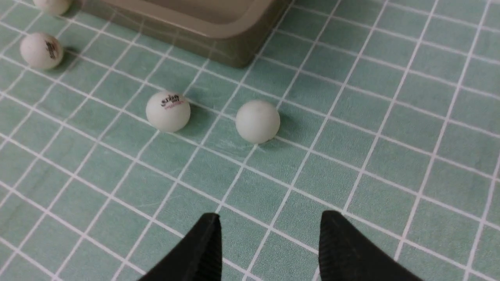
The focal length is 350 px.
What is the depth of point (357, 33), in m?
0.380
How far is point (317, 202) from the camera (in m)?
0.301
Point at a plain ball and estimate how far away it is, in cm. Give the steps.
Pixel: (258, 115)
Opposite edges: (237, 131), (277, 111)
Size in pixels = √((277 − 237)² + (131 − 111)²) = 45 px
Real size ≈ 3.9 cm
Depth = focal length × real size / size in pixels = 350 × 3.9 / 45 = 30.3 cm
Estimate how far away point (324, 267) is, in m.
0.109
